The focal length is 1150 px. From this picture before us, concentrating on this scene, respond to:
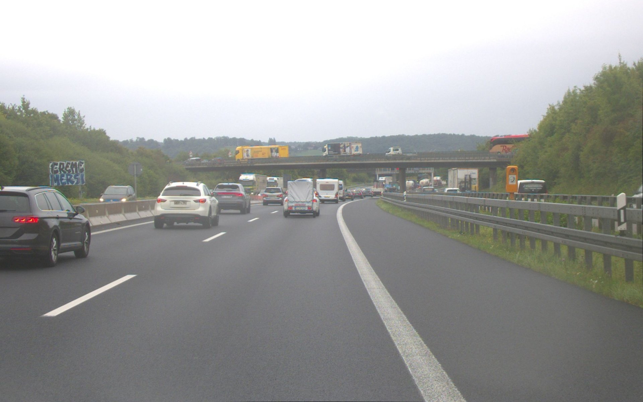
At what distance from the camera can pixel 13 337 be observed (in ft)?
37.0

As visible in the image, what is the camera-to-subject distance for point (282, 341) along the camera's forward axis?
37.0ft

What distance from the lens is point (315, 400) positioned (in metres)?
8.14

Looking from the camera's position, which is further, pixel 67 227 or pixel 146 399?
pixel 67 227

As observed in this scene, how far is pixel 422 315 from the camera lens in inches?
538

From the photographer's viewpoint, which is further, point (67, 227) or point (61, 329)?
point (67, 227)

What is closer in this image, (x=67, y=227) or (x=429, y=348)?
(x=429, y=348)

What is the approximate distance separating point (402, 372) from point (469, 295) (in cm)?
660

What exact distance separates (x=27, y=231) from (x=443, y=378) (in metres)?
12.0

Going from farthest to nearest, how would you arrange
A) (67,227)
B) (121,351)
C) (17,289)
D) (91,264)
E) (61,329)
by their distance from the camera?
(91,264)
(67,227)
(17,289)
(61,329)
(121,351)

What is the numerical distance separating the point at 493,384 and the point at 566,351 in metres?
1.92

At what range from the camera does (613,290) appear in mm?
16549

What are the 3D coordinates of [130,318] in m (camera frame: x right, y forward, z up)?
(-2.18, 13.22, -1.39)

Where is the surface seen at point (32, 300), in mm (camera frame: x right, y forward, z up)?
(-3750, 14996, -1344)

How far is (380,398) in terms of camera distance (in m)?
8.27

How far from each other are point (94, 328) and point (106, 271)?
25.1 feet

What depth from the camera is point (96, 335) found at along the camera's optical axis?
37.9 ft

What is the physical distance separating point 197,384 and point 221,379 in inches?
14.8

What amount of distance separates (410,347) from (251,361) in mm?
1741

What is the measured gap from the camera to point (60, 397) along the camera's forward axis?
825 cm

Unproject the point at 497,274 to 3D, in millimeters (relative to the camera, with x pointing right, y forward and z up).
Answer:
(3092, 19866, -1336)

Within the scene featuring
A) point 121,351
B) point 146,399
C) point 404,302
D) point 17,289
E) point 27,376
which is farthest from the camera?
point 17,289

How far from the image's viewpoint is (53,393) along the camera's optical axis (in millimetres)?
8412
